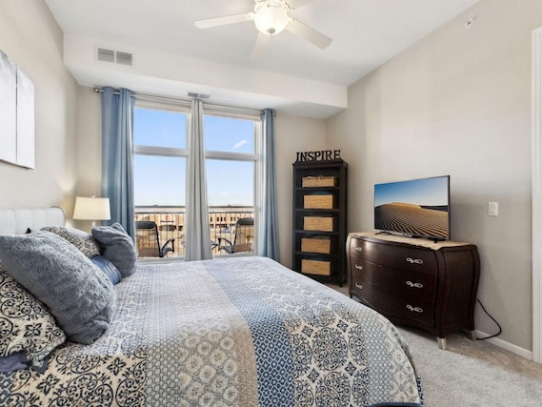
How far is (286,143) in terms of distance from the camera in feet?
14.1

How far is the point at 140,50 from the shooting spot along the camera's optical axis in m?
3.04

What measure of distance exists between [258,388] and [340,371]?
0.36 meters

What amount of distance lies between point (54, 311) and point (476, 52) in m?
3.36

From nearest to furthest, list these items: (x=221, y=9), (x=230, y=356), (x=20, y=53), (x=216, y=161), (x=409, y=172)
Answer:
(x=230, y=356), (x=20, y=53), (x=221, y=9), (x=409, y=172), (x=216, y=161)

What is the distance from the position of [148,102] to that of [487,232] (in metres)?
3.96

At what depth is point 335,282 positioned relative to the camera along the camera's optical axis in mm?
3858

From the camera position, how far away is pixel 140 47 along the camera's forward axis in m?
3.04

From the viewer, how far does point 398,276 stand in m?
2.41

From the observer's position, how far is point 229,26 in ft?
8.91

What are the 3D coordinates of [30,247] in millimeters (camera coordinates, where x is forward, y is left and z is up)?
(1046, 907, -165)

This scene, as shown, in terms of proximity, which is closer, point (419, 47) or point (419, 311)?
point (419, 311)

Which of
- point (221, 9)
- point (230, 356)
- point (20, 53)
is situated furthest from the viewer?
point (221, 9)

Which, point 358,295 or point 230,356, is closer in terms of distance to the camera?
point 230,356

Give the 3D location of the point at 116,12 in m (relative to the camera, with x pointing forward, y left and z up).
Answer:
(2.53, 1.41, 1.74)

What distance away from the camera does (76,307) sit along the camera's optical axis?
1.06 metres

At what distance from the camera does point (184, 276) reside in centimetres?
204

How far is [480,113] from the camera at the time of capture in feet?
7.67

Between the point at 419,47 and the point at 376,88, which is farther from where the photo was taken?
the point at 376,88

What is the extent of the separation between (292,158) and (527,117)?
2.79 m

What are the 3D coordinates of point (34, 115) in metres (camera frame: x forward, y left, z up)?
(2.13, 1.81, 0.67)

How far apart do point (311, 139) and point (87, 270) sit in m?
3.82

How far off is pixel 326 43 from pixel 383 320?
7.07 ft
